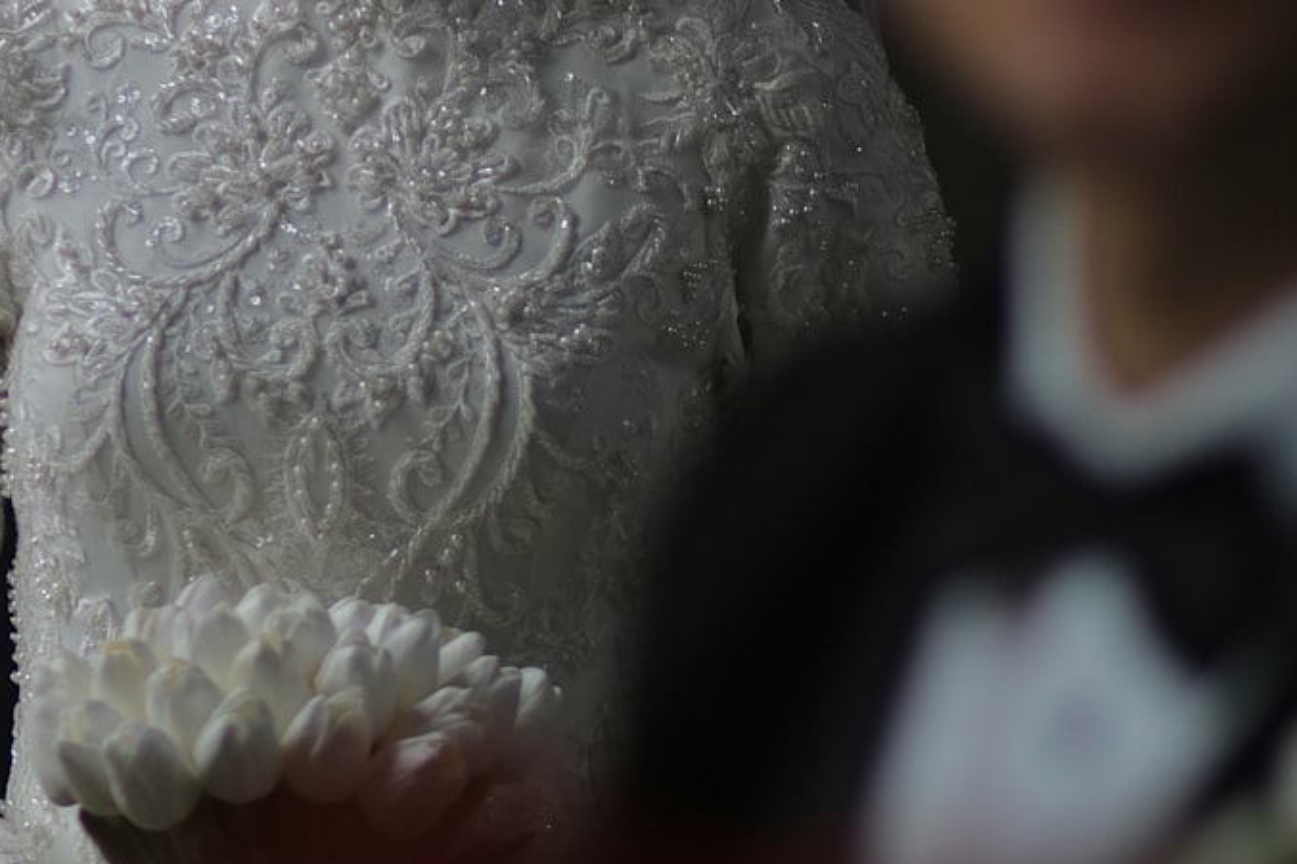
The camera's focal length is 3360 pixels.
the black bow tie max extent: 4.4 inches
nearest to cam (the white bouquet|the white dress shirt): The white dress shirt
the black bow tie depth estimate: 44.7 inches
